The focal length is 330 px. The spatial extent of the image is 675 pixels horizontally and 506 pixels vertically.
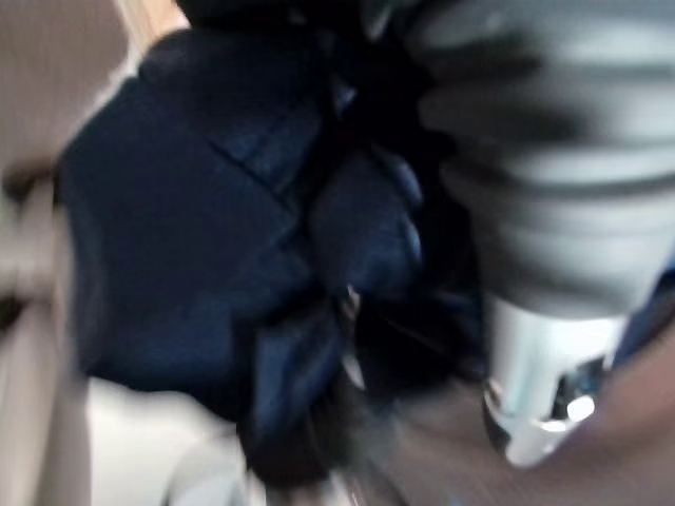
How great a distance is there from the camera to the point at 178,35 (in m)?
0.09

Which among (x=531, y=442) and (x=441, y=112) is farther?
(x=531, y=442)

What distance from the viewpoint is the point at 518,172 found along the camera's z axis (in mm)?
68

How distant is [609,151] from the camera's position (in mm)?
60

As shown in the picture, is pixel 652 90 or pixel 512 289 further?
pixel 512 289

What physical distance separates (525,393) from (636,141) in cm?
7.5

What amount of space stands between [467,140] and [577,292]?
4.6 centimetres

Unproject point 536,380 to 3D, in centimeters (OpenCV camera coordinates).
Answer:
(5.8, 3.3, 10.0)

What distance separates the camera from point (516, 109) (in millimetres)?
61

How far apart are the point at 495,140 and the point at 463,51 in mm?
18

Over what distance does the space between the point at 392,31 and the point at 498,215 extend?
0.149 ft

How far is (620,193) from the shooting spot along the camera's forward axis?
0.212 feet

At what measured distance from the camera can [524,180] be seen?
0.225ft

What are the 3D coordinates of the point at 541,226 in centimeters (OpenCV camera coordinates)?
(4.3, -1.0, 7.3)

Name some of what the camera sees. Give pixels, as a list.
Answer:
- blue cloth [200, 242]
- dark ribbed cover [550, 158]

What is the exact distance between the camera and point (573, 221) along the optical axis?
69 mm

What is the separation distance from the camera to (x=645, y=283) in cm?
7.9

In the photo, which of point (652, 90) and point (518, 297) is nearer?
point (652, 90)
